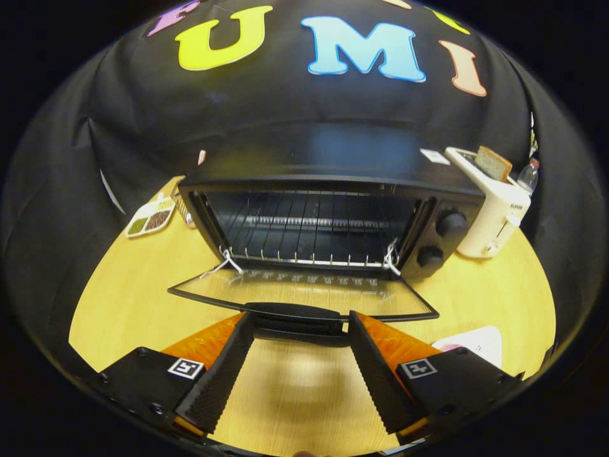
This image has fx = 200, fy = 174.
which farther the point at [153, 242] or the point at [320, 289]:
The point at [153, 242].
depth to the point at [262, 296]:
27.0cm.
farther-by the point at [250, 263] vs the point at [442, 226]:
9.9cm.
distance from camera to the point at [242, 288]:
28.2cm.
